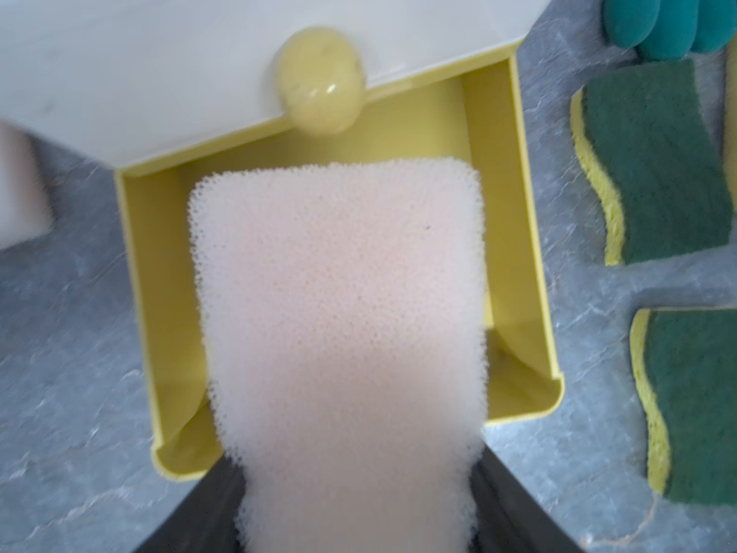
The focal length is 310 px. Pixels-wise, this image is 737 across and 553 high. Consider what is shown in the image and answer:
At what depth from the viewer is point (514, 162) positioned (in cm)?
15.8

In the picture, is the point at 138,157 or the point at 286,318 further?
the point at 138,157

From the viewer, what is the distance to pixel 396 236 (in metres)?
0.070

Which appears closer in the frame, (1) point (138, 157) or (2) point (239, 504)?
(2) point (239, 504)

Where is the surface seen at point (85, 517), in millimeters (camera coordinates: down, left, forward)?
(148, 187, 194)

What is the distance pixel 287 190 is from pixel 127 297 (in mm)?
192

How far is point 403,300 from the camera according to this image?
0.069 metres

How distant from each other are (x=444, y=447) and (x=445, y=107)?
0.200m

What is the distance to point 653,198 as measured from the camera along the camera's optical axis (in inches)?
7.78

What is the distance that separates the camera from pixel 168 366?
15.2 centimetres

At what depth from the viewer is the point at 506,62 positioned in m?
0.150

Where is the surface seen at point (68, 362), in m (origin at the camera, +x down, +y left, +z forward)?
(0.053, 0.197, 0.191)

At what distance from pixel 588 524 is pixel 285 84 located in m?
0.302

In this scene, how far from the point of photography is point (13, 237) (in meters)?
0.179

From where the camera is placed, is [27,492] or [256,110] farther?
[27,492]

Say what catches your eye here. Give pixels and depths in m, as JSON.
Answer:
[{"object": "pulled-out yellow drawer", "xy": [528, 267], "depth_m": 0.161}, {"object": "sponge", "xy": [344, 311], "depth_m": 0.067}]

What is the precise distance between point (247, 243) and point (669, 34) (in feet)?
0.919

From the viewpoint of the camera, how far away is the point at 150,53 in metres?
0.079
